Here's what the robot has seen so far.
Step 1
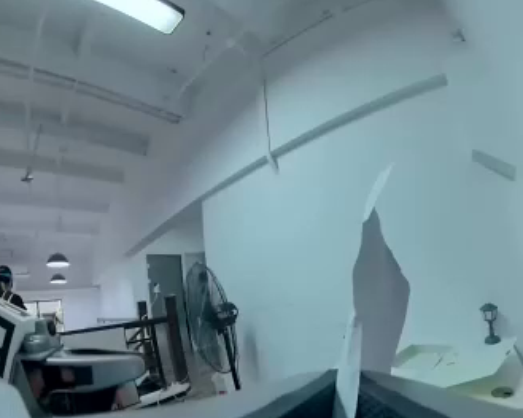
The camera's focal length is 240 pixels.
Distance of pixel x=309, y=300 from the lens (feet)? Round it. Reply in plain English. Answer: Close to 5 ft.
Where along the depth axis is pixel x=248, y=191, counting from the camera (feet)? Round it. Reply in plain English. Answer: Roughly 7 ft.
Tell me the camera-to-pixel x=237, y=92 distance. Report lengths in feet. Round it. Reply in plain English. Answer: Maybe 8 ft.
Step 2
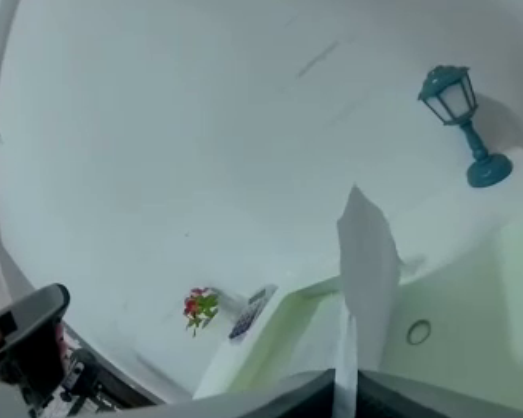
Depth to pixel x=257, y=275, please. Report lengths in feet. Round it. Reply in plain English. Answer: Close to 2 ft.
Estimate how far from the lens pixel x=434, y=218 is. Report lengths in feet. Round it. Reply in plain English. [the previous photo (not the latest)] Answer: The camera is 3 ft from pixel x=434, y=218.
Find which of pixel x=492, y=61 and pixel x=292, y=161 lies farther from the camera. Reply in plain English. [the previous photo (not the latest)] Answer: Pixel x=292, y=161 sits farther back.
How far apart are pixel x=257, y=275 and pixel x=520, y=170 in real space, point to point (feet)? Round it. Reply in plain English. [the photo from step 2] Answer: About 2 ft, straight-line.
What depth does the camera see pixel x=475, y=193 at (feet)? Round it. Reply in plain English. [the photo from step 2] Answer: The camera is 1 ft from pixel x=475, y=193.
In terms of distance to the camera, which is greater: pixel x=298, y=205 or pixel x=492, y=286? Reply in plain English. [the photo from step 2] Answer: Pixel x=298, y=205 lies farther out.
